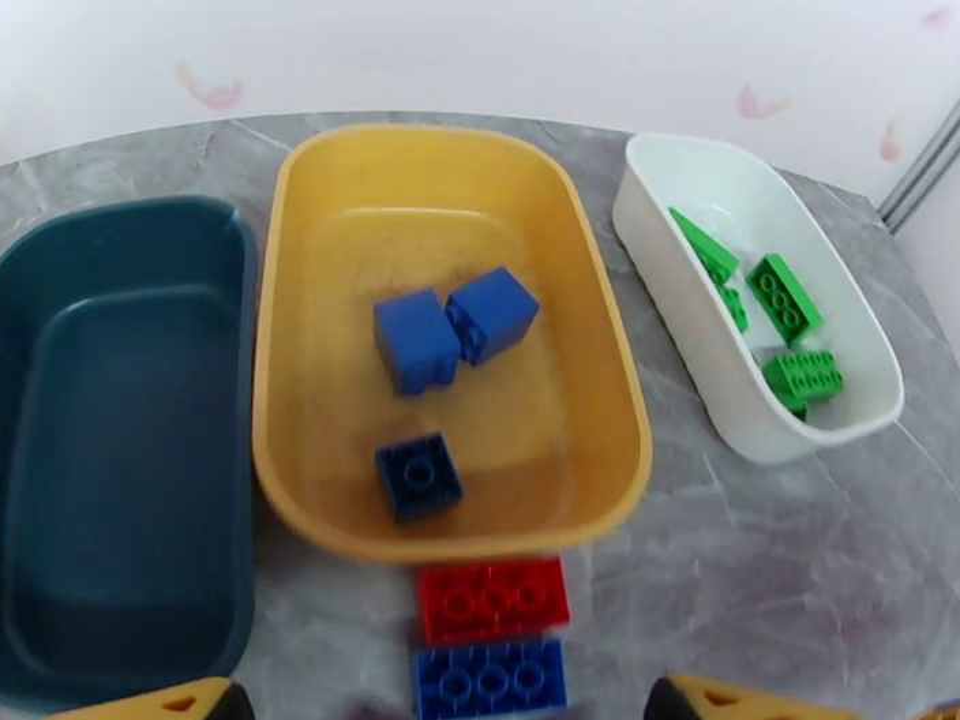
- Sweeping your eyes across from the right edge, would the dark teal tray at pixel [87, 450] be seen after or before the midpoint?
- After
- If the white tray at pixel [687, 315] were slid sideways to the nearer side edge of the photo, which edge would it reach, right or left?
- Right
